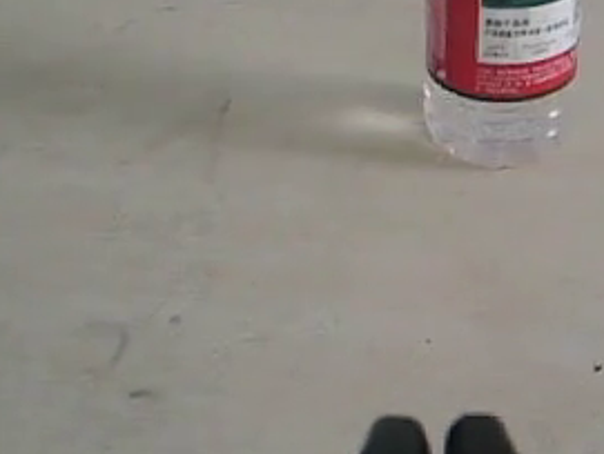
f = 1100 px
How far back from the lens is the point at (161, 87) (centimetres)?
53.7 centimetres
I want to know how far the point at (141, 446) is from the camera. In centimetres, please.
35.6 centimetres
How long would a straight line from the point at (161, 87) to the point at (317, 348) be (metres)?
0.201 metres
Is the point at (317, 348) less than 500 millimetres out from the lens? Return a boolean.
true
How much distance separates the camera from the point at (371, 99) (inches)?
20.3 inches
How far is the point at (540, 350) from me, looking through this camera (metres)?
0.372 metres
